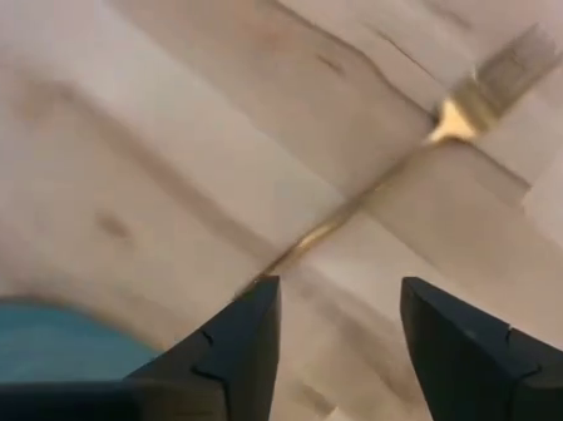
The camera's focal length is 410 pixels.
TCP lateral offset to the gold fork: right by 6.6 centimeters
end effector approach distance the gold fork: 9.3 centimeters
